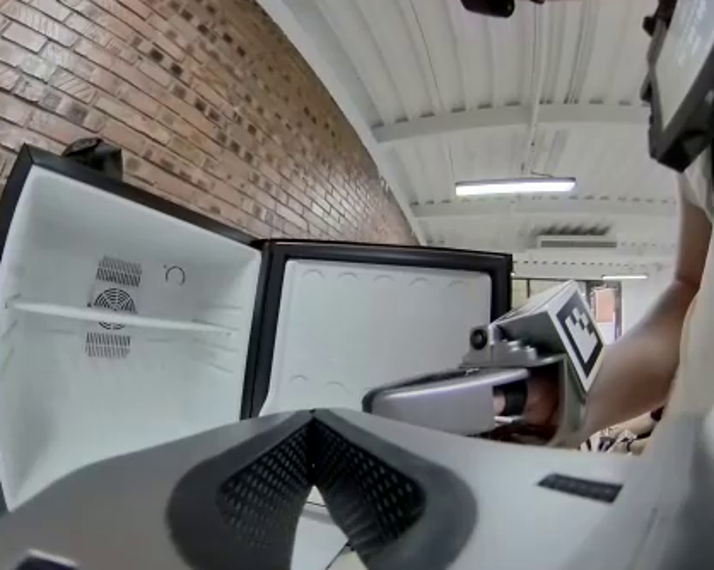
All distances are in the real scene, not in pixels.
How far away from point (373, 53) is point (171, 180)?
167.3 cm

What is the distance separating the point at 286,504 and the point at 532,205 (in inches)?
145.71

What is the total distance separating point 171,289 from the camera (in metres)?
0.470

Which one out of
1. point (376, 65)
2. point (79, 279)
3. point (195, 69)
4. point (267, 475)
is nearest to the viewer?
point (267, 475)

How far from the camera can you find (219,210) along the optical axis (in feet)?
2.570

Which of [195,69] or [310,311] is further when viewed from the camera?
[195,69]

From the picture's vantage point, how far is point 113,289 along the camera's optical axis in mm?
355

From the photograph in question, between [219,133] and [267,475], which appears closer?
[267,475]

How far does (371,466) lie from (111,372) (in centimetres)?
58.1

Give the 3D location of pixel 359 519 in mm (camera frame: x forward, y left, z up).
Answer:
(74, -5, -83)

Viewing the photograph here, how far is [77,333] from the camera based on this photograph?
303mm

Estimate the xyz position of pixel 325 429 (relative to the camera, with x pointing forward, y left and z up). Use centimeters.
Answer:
(9.0, 1.0, -5.5)

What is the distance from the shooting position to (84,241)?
0.939 ft

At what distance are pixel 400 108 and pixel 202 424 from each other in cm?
240.2

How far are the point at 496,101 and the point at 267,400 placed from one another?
8.256 ft

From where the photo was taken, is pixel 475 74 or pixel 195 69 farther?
pixel 475 74

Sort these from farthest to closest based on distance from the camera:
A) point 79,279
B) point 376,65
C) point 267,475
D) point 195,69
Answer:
point 376,65 → point 195,69 → point 79,279 → point 267,475

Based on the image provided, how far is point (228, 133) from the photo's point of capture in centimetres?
79.2

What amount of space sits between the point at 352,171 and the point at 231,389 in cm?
172.0

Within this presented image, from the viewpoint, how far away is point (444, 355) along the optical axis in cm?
37.3

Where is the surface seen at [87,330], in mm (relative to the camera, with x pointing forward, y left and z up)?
(321, 498, -88)

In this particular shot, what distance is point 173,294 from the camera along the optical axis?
473mm

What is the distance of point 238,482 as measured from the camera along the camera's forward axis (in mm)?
55
